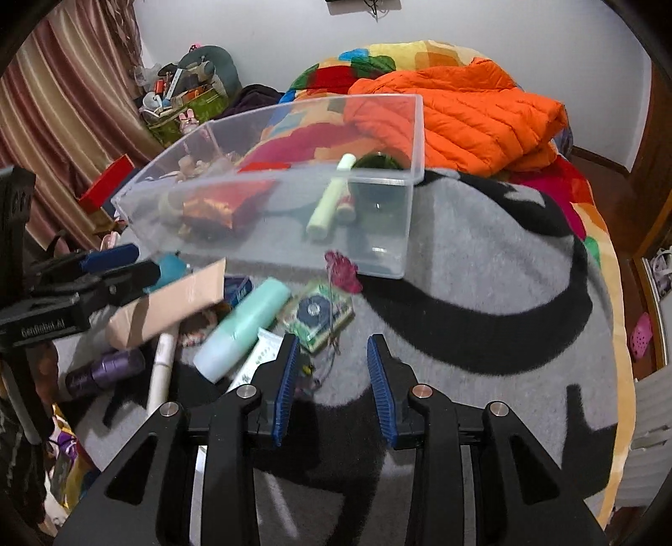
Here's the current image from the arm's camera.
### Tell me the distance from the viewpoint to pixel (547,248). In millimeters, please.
138

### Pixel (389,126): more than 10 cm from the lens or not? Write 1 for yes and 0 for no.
1

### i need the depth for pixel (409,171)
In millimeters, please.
99

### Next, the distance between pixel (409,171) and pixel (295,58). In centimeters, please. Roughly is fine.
180

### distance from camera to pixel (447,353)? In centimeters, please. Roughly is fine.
12

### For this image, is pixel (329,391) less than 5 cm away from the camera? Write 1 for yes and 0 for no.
0

